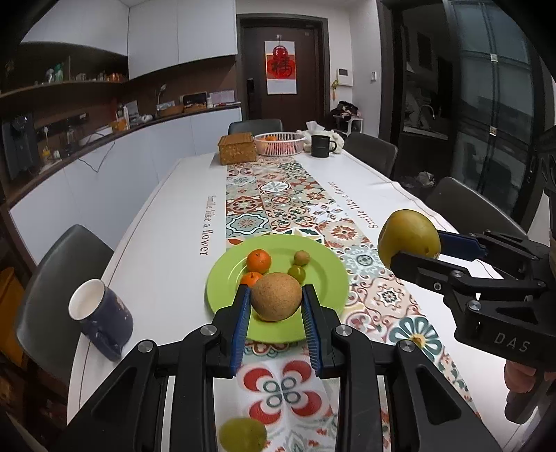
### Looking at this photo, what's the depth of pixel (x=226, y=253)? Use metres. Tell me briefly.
About 0.373 meters.

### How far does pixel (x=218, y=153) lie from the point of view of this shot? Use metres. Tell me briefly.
Pixel (x=218, y=153) sits about 1.065 meters away.

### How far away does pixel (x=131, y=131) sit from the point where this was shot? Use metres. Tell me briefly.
1.238 meters.

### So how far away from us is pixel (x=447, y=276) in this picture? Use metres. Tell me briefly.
Somewhere near 0.088 meters.

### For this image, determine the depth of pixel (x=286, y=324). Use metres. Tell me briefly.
It's 0.267 meters away.

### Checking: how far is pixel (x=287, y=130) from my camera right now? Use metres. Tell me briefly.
Roughly 2.270 meters from the viewpoint.

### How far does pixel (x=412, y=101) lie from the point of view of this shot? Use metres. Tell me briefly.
About 1.925 meters.

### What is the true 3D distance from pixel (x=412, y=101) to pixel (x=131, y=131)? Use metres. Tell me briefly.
Just about 3.117 meters.

